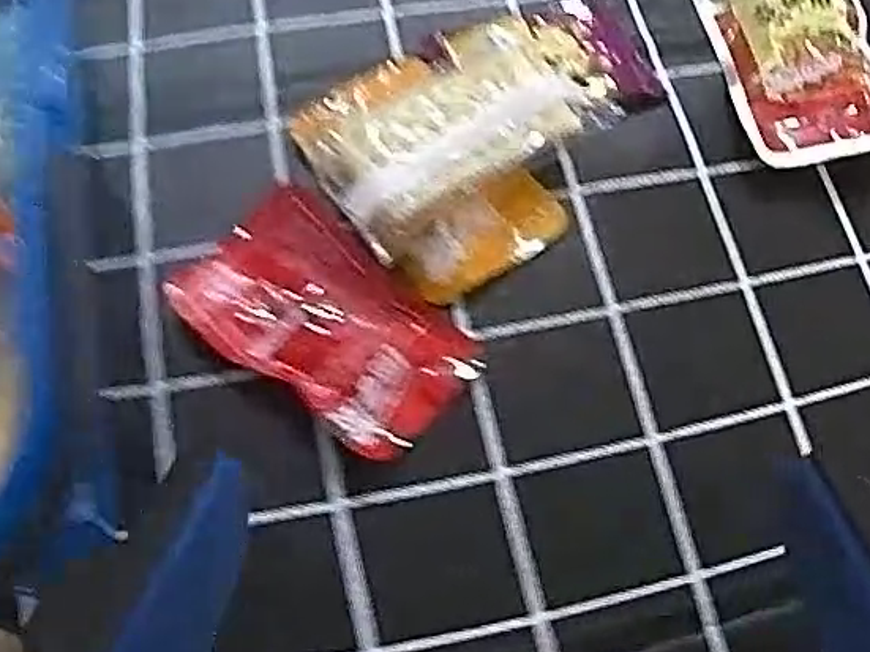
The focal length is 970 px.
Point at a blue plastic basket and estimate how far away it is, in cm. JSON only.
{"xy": [33, 245], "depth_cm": 17.0}
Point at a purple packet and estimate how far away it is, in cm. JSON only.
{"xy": [615, 41], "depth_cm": 37.1}
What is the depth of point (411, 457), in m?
0.285
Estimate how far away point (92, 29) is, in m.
0.351
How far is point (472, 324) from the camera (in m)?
0.310
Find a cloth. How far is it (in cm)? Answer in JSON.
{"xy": [652, 487], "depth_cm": 28.9}
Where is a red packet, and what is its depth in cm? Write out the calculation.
Location: (324, 338)
Edges: (226, 238), (430, 427)
Size in the image = sqrt((430 - 226)^2 + (427 - 238)^2) = 278 px
Physical size: about 8.9 cm
Depth = focal length * physical size / size in the image = 970 * 8.9 / 278 = 31.1 cm
